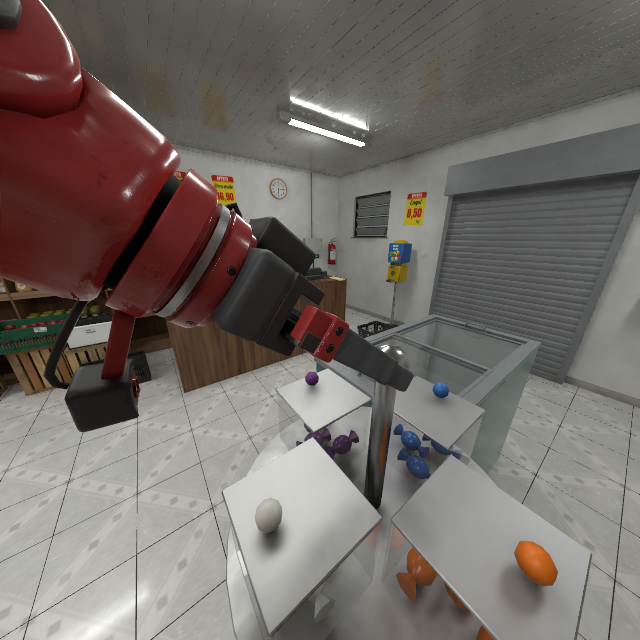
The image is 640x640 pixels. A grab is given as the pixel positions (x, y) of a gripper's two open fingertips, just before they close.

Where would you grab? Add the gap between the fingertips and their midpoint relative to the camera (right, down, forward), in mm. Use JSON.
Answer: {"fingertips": [[496, 538], [573, 608]], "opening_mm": 45, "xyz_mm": [157, 185, 171]}

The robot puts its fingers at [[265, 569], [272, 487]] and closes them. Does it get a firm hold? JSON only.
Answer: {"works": true}

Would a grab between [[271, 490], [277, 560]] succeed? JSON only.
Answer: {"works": true}

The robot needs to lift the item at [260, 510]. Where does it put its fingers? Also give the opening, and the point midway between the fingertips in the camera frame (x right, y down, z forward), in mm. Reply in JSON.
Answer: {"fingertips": [[243, 532], [293, 514]], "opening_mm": 43, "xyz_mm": [-44, 175, 198]}

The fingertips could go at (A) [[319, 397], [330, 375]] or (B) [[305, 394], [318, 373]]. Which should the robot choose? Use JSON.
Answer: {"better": "B", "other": "misses"}

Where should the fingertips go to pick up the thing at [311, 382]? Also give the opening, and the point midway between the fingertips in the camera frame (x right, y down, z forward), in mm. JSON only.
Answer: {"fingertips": [[304, 377], [323, 388]], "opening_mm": 48, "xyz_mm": [-11, 106, 390]}

